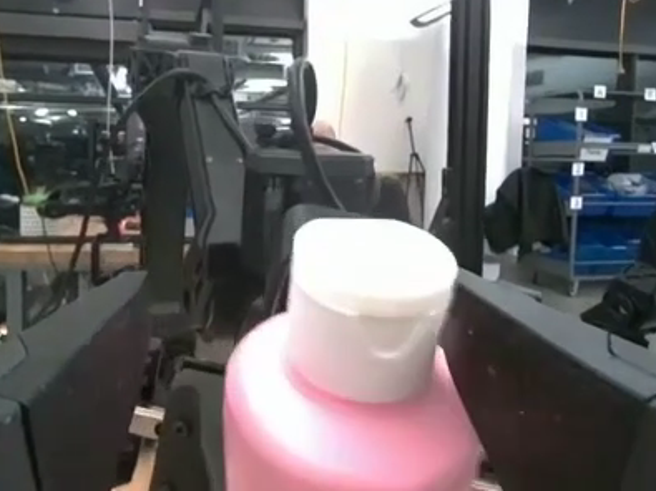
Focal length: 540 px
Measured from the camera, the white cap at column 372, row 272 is 9 centimetres away.
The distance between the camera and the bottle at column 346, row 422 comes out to 9 centimetres.
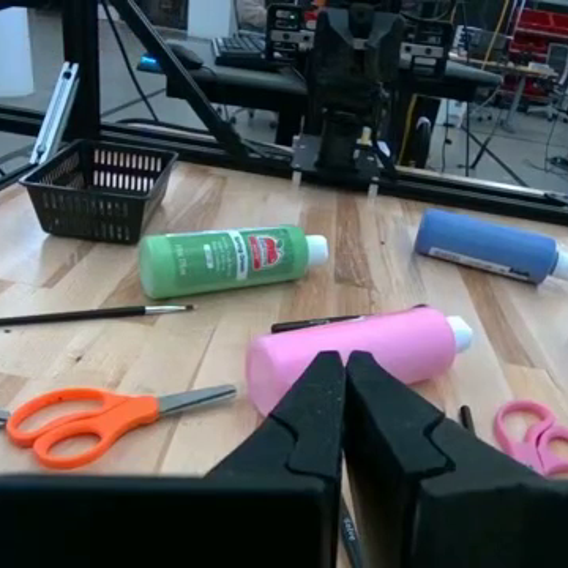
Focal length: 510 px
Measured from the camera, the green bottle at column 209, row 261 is 40 centimetres away.
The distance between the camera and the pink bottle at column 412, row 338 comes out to 33 centimetres.
